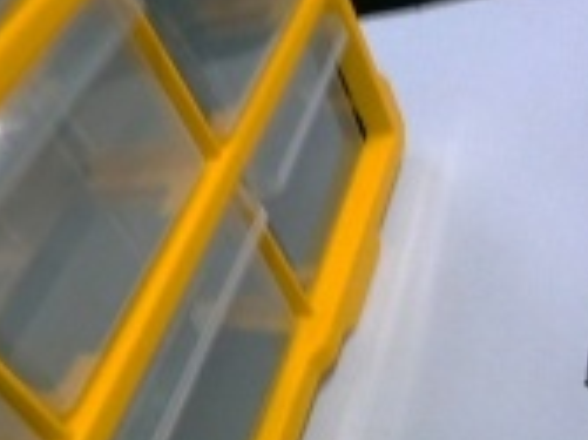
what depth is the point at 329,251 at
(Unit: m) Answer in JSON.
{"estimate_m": 0.372}
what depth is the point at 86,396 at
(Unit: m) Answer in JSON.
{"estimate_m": 0.223}
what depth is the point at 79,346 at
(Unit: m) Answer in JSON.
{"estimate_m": 0.222}
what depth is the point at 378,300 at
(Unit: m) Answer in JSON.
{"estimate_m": 0.373}
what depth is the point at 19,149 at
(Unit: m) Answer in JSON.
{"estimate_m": 0.191}
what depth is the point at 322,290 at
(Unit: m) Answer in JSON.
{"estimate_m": 0.356}
